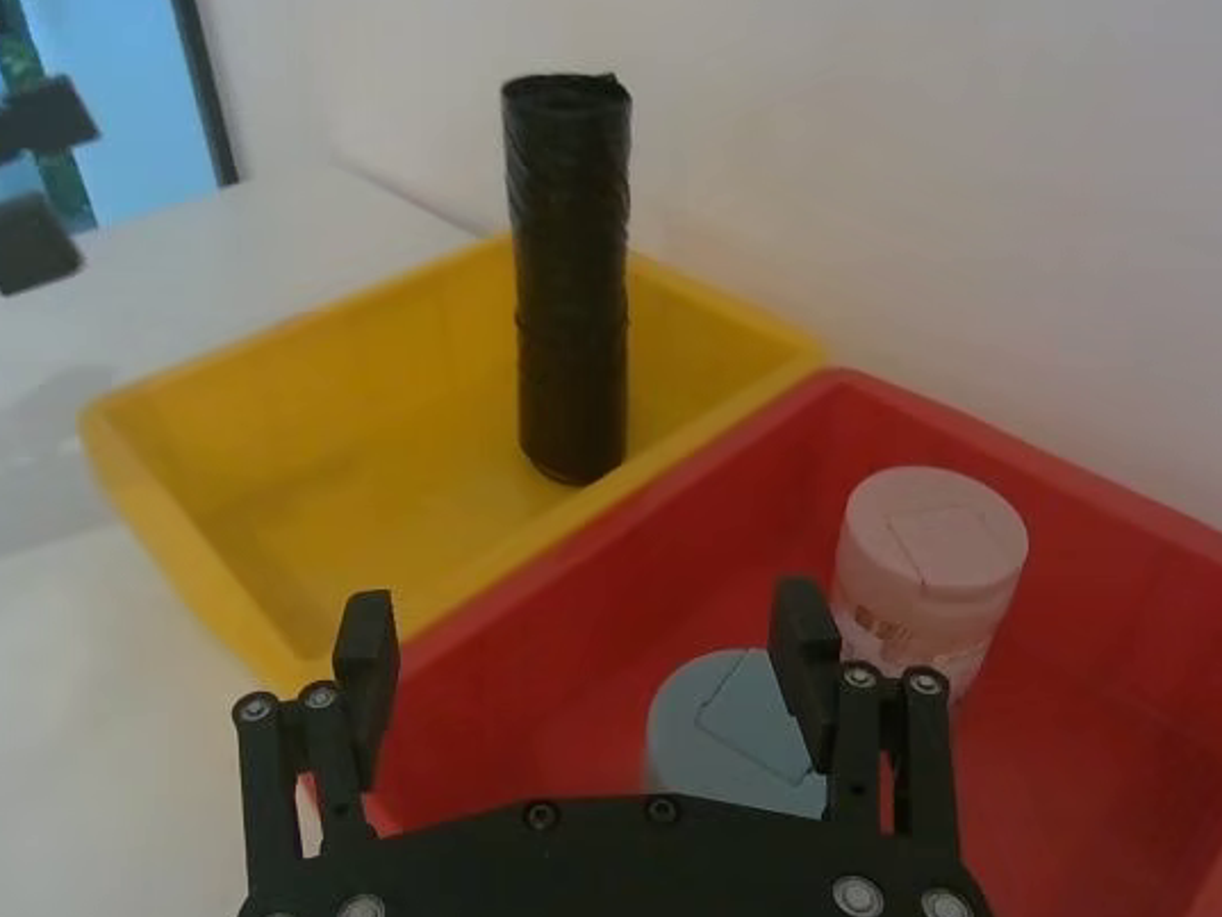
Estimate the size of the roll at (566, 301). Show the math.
True size ≈ 16.2 cm
Endpoints: (566, 76), (566, 483)
Size in pixels = 483 - 76 = 407 px
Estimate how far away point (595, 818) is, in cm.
11.2
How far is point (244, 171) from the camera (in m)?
0.85
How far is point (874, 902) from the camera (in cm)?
9.8
